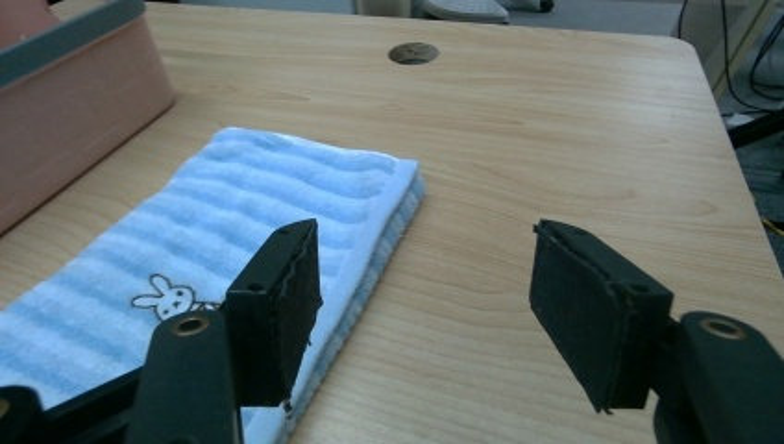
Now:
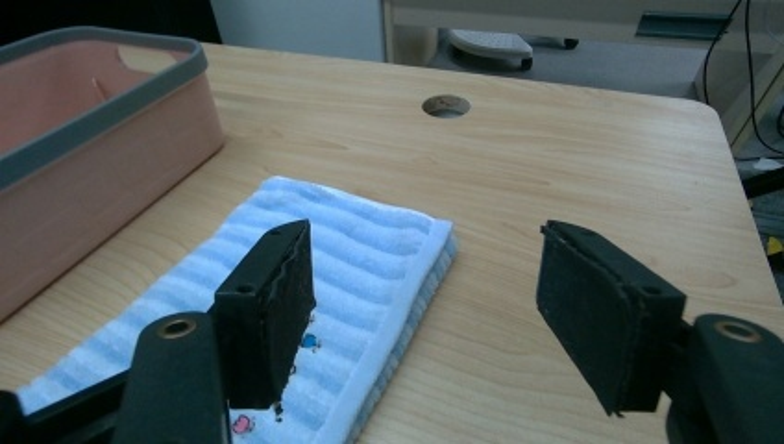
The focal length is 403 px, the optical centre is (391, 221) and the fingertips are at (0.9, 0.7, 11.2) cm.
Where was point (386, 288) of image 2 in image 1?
[347, 232]
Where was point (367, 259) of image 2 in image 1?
[327, 205]
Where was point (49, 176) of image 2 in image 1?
out of view
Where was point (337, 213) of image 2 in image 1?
[295, 160]
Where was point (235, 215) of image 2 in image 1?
[184, 169]
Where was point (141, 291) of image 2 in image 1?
[77, 251]
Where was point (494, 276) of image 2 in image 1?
[465, 217]
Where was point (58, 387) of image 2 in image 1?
out of view
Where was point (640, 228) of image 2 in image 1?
[617, 162]
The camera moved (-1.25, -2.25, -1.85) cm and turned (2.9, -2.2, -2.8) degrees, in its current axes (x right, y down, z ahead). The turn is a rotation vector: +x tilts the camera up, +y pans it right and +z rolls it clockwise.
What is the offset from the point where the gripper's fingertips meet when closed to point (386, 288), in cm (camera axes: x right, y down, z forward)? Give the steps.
Match in image 1: (347, 232)
Lens distortion: small
With the camera's turn undone = (347, 232) rotated by (-2.9, 2.2, 2.8) degrees = (362, 251)
Disparity in y = 251 − 288 = -37 px
Pixels from centre = 251 − 221 = 30 px
Depth = (focal length × move down − pixels from centre × move ahead) ÷ disparity = (403 × (-2.25) − 30 × (-1.85)) ÷ (-37) = (-906.75 − (-55.5)) ÷ (-37) = -851.25 ÷ (-37) = 23.0 cm
Right of the camera = (x − centre x) × depth ÷ focal length = (386 − 391) × 23.0 ÷ 403 = -0.3 cm
Down from the camera = (y − centre y) × depth ÷ focal length = (288 − 221) × 23.0 ÷ 403 = 3.8 cm
From the fingertips = (right, down, depth) − fingertips = (-0.3, 3.8, 23.0) − (0.9, 0.7, 11.2) = (-1.2, 3.1, 11.8) cm
Would the fingertips close on that exact spot? no
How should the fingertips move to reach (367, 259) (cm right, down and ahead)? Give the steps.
Match in image 1: (327, 205)
Lens distortion: small
With the camera's turn undone = (327, 205) rotated by (-2.9, 2.2, 2.8) degrees = (343, 223)
Disparity in y = 223 − 259 = -36 px
Pixels from centre = 223 − 221 = 2 px
Depth = (focal length × move down − pixels from centre × move ahead) ÷ disparity = (403 × (-2.25) − 2 × (-1.85)) ÷ (-36) = (-906.75 − (-3.7)) ÷ (-36) = -903.05 ÷ (-36) = 25.1 cm
Right of the camera = (x − centre x) × depth ÷ focal length = (367 − 391) × 25.1 ÷ 403 = -1.5 cm
Down from the camera = (y − centre y) × depth ÷ focal length = (259 − 221) × 25.1 ÷ 403 = 2.4 cm
From the fingertips = (right, down, depth) − fingertips = (-1.5, 2.4, 25.1) − (0.9, 0.7, 11.2) = (-2.4, 1.7, 13.9) cm
Would the fingertips close on that exact spot? no
